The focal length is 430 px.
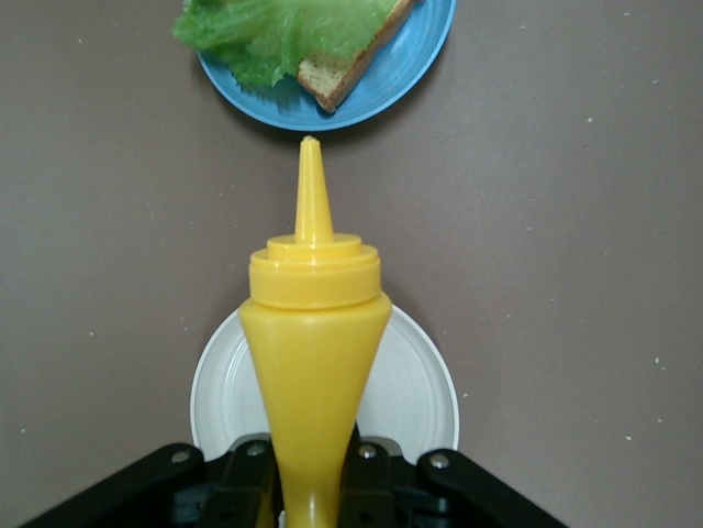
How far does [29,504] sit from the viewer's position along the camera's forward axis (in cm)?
37.0

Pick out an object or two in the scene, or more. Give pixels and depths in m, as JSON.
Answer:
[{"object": "blue plate", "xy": [410, 66], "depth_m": 0.306}, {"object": "bottle", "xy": [314, 330], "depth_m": 0.105}]

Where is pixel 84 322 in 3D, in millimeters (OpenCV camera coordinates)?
(-232, 49, 362)

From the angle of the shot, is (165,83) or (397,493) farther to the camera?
(165,83)

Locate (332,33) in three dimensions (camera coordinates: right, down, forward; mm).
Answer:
(-15, -158, 288)

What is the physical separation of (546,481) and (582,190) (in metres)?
0.211

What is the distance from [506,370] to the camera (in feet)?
1.016

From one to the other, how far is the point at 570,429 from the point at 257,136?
1.059 ft

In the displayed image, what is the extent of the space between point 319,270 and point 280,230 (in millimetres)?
235

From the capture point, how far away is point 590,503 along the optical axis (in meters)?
0.301

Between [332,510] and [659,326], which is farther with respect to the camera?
[659,326]

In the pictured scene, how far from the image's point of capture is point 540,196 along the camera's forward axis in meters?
0.306

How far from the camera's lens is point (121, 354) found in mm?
357

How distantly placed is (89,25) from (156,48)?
67 mm

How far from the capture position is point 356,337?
0.108m

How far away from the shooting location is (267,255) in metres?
0.114

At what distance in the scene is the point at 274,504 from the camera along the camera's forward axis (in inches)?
4.54

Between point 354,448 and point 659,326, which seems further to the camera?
point 659,326
